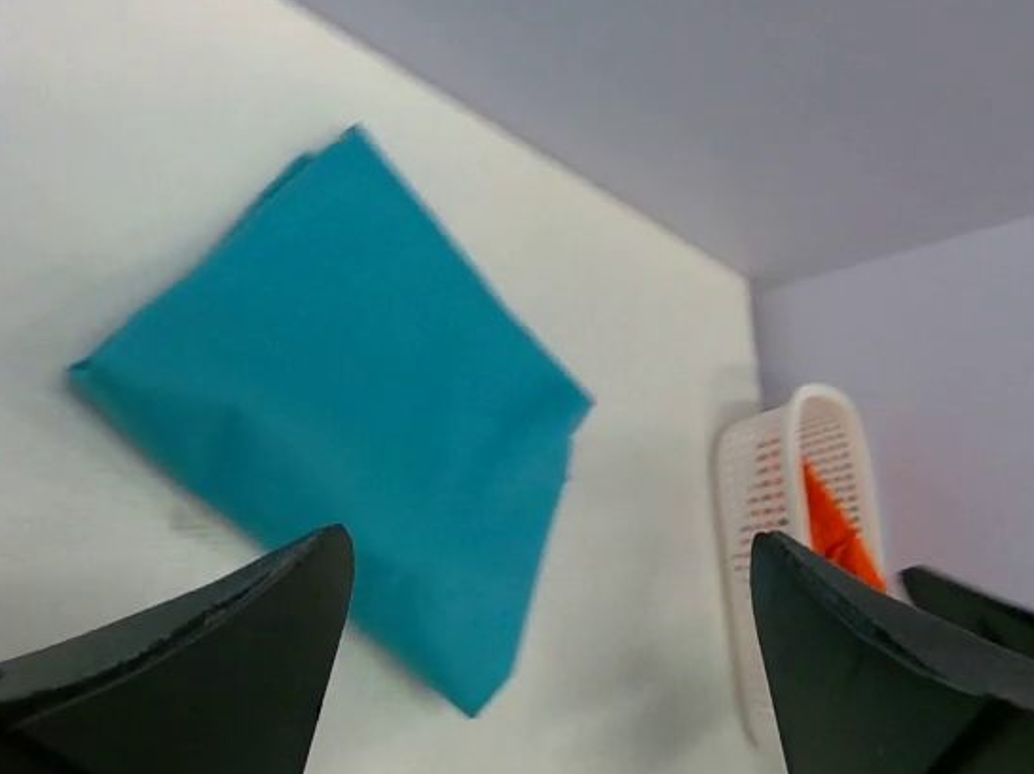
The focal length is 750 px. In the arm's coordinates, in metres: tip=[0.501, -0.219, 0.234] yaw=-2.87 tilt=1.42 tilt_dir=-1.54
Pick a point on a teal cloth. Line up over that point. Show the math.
Teal cloth: pixel (331, 372)
Spot straight below the gripper: (68, 631)
Offset right in the image ≈ 0.067 m
Offset up in the image ≈ 0.126 m
Image right, in the arm's axes = (cos(yaw), sin(yaw)) = (cos(-2.87), sin(-2.87)) = (-0.963, -0.268)
Image up, in the arm's axes = (-sin(yaw), cos(yaw)) = (0.268, -0.963)
Move = offset right * image right + offset up * image up = 0.067 * (-0.963, -0.268) + 0.126 * (0.268, -0.963) = (-0.031, -0.139) m
New position = tip + move = (0.501, -0.219) + (-0.031, -0.139) = (0.470, -0.358) m
Length of the move = sqrt((-0.031)^2 + (-0.139)^2) = 0.142 m
Lined up to begin with (within 0.02 m)? 0.142 >= 0.02, so no
